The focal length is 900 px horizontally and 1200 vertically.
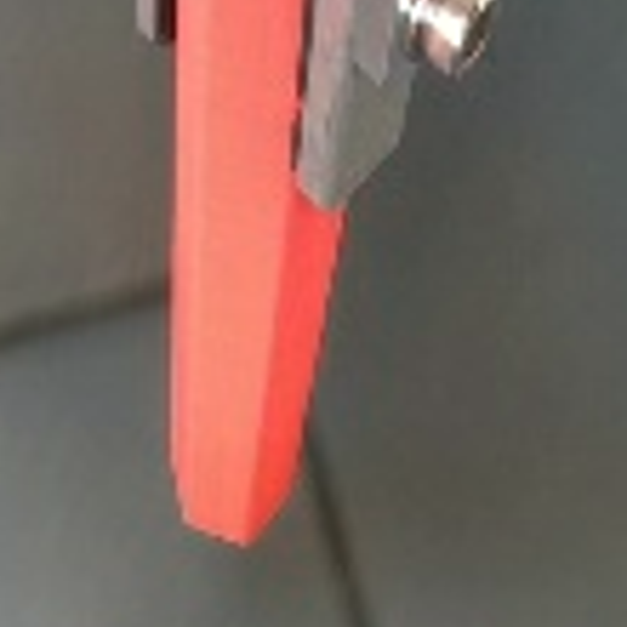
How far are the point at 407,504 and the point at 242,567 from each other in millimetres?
57

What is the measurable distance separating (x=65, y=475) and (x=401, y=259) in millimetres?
127

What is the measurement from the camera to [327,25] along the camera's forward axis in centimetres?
11.6

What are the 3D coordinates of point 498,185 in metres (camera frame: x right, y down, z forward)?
(0.057, -0.030, 0.285)

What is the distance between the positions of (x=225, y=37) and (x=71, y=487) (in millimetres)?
200

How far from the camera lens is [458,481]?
27.2 cm

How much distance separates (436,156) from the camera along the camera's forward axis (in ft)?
0.987

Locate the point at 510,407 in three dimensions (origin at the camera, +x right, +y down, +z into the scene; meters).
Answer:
(0.056, 0.020, 0.268)

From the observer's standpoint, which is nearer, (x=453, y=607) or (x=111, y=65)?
(x=453, y=607)

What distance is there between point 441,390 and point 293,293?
12.2 cm

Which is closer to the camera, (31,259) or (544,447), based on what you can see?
(544,447)

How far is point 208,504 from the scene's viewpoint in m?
0.232

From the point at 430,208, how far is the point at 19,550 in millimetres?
159

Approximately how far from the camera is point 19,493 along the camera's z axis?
0.976 feet

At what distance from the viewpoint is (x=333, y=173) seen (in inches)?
5.17

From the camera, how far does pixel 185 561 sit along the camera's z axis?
0.294 m

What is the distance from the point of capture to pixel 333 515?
30.7cm

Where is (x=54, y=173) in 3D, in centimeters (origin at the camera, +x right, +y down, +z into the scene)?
(-9.4, -3.8, 31.5)

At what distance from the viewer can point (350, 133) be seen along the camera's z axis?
0.418 ft

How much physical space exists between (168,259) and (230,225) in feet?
0.594

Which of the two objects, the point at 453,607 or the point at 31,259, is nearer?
the point at 453,607
